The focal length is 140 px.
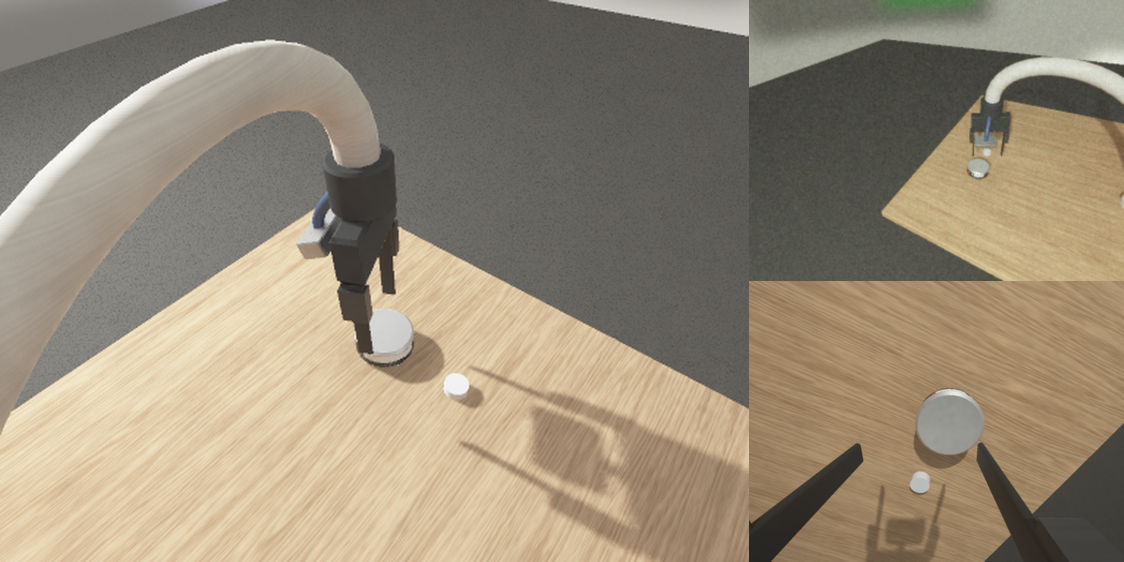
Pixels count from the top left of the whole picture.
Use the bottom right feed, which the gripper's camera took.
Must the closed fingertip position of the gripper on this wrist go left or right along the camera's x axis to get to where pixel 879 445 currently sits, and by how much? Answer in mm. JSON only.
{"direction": "left", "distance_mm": 77}

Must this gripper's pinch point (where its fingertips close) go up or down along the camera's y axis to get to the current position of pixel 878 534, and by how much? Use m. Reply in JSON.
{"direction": "down", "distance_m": 0.217}

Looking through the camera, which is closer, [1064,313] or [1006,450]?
[1064,313]

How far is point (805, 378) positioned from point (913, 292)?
0.586ft

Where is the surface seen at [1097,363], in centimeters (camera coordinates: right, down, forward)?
(19.3, -7.0, 16.6)

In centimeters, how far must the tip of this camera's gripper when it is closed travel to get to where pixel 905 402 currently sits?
9.8

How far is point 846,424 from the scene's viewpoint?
0.21m

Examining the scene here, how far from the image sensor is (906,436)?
0.21m

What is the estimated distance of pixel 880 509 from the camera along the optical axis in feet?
0.90

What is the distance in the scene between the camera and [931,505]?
26.2cm

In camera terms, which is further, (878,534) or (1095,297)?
(878,534)

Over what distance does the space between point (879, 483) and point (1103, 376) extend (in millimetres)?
357

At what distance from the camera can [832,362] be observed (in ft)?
0.60

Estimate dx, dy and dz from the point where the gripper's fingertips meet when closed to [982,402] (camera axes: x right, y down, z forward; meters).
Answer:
(0.078, -0.053, 0.072)

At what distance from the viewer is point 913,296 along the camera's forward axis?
0.502 feet

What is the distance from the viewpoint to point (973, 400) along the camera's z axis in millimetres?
158

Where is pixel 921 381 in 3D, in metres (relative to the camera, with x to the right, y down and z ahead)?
(-0.021, -0.053, 0.184)

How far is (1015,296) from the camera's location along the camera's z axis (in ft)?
0.49

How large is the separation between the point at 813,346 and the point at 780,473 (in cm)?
24.2

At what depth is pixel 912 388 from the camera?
0.19 meters

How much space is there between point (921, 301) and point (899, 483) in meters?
0.27

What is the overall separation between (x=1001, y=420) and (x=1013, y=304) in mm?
135

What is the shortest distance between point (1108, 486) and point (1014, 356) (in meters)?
1.88

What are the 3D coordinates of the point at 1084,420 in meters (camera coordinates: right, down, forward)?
(0.204, -0.001, 0.191)
